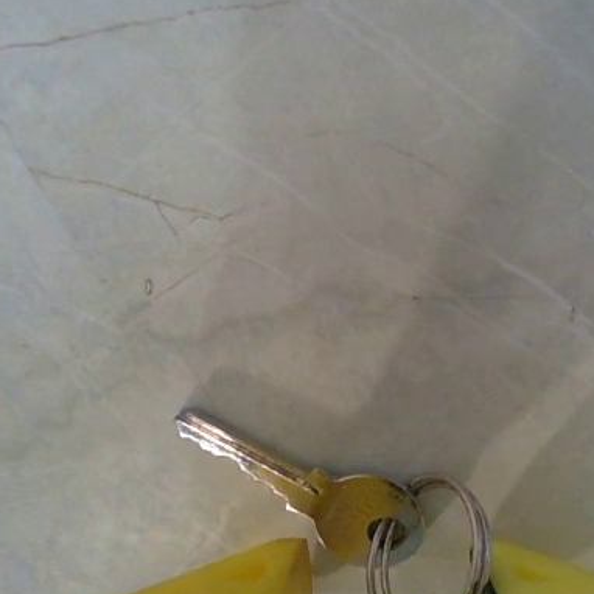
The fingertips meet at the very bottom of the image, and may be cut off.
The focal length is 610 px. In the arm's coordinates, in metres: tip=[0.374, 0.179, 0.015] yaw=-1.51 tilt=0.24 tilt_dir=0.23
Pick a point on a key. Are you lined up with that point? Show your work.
Key: pixel (349, 506)
Where the gripper would land: (388, 571)
Error right in the picture: about -0.005 m
Error up in the picture: about 0.012 m
Picture right, in the arm's axes = (cos(yaw), sin(yaw)) = (cos(-1.51), sin(-1.51)) = (0.061, -0.998)
Picture up, in the arm's axes = (-sin(yaw), cos(yaw)) = (0.998, 0.061)
Move = error right * picture right + error up * picture up = -0.005 * (0.061, -0.998) + 0.012 * (0.998, 0.061) = (0.012, 0.006) m
Goal = tip + move = (0.374, 0.179) + (0.012, 0.006) = (0.386, 0.185) m
Length of the move = sqrt(0.012^2 + 0.006^2) = 0.013 m
Lined up (within 0.02 m)? 0.013 < 0.02, so yes
